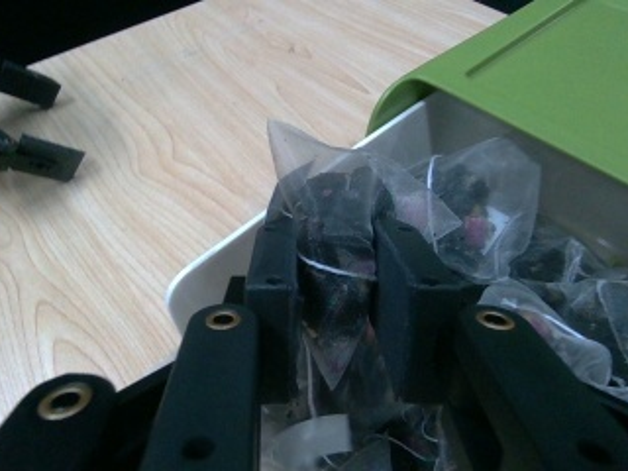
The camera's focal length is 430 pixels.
[request] What's the range from the camera to the point at (246, 118), in cm?
[reply] About 32.6 centimetres.
[request] Determine whether the point at (103, 348) is positioned at a distance of less than 40 centimetres from the camera.
[reply] Yes.
[request] Between the point at (575, 324) and the point at (366, 52), which is further from where the shot was taken?
[reply] The point at (366, 52) is farther.
[request] Not the pixel distance, the real one: how far is the point at (575, 324) from the point at (313, 222), in cm?
[reply] Somewhere around 8.1 centimetres.
[request] Is the point at (501, 279) farther from the camera than the point at (313, 222)?
[reply] Yes.
[request] distance from camera to the point at (481, 220), in cm?
[reply] About 13.8 centimetres from the camera.
